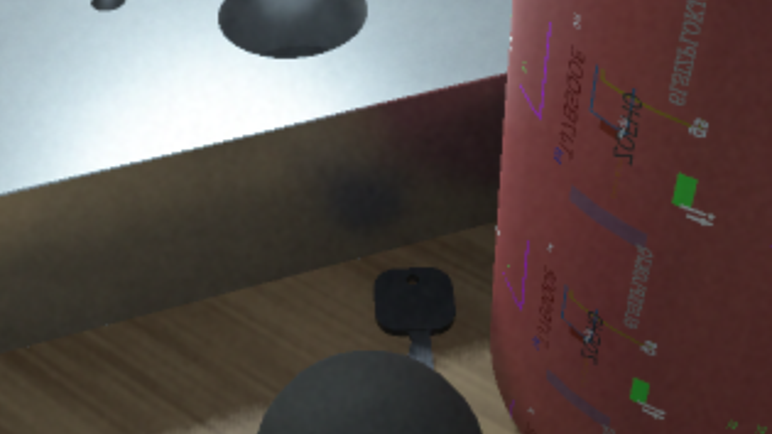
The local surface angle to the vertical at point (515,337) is 1°.
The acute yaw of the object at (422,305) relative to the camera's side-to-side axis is 87°.
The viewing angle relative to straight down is 44°.
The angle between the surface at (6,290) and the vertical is 0°.
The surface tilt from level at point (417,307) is 0°.
